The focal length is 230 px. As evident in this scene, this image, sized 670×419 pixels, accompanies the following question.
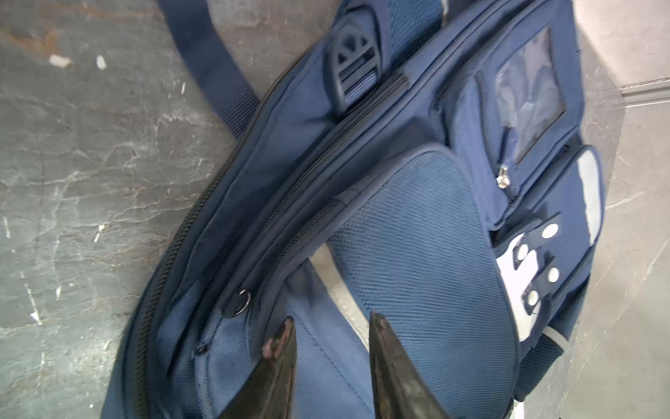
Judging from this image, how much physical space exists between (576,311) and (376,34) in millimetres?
372

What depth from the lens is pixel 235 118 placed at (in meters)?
0.139

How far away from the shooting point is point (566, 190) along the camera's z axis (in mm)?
222

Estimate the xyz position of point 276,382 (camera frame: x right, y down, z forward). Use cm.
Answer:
(-1.6, 4.7, 6.5)

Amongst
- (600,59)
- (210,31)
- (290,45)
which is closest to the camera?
(210,31)

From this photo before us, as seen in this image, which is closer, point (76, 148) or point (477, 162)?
point (76, 148)

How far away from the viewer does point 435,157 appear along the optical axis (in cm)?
12.6

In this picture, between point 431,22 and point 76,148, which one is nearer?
point 76,148

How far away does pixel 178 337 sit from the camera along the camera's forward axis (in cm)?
11.1

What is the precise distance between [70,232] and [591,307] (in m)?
0.875

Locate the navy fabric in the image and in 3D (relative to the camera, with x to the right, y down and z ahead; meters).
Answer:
(417, 236), at (0.046, 0.018, 0.129)

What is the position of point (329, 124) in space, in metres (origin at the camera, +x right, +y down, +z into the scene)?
(-0.003, -0.040, 0.132)

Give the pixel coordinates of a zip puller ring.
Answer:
[241,301]

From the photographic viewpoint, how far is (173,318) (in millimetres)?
112

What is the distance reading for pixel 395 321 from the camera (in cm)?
12.7

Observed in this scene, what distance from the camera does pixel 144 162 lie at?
0.409ft

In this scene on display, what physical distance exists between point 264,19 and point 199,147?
83 mm

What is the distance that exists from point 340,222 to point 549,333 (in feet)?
1.055

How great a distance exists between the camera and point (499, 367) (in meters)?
0.188
